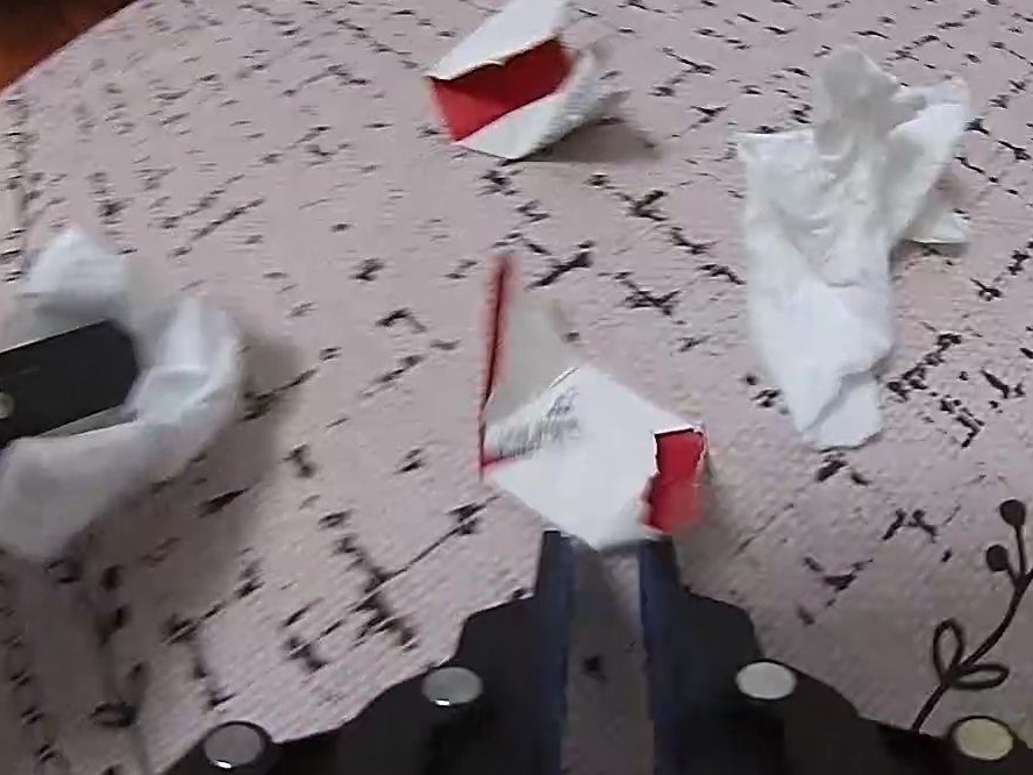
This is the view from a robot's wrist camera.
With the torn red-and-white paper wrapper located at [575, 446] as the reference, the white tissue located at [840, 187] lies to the right in the picture.
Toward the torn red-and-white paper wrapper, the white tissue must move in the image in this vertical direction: down.
